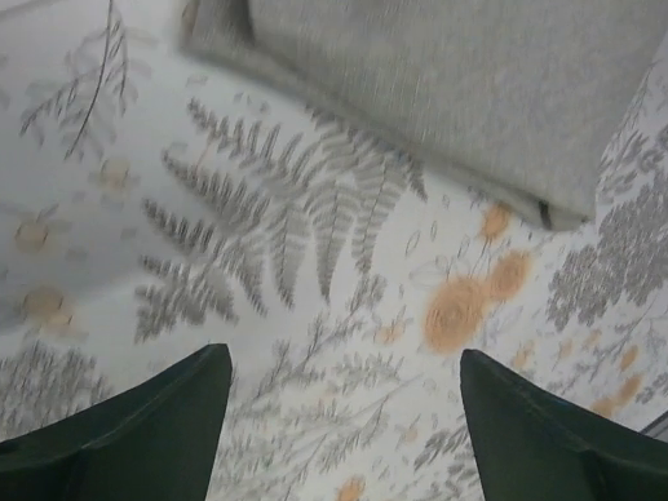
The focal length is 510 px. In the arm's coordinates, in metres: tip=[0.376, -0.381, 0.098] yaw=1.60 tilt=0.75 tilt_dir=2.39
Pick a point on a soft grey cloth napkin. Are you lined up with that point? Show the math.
Soft grey cloth napkin: at (505, 84)
Going straight down, the gripper lands at: (245, 286)
Offset right in the image: about 0.105 m
Offset up in the image: about 0.078 m
Image right, in the arm's axes = (cos(yaw), sin(yaw)) = (cos(1.60), sin(1.60)) = (-0.029, 1.000)
Image up, in the arm's axes = (-sin(yaw), cos(yaw)) = (-1.000, -0.029)
Move = offset right * image right + offset up * image up = 0.105 * (-0.029, 1.000) + 0.078 * (-1.000, -0.029) = (-0.081, 0.103) m
Target = tip + move = (0.376, -0.381) + (-0.081, 0.103) = (0.295, -0.278) m
Distance to move = sqrt((-0.081)^2 + 0.103^2) = 0.131 m
Lined up (within 0.02 m)? 0.131 >= 0.02, so no
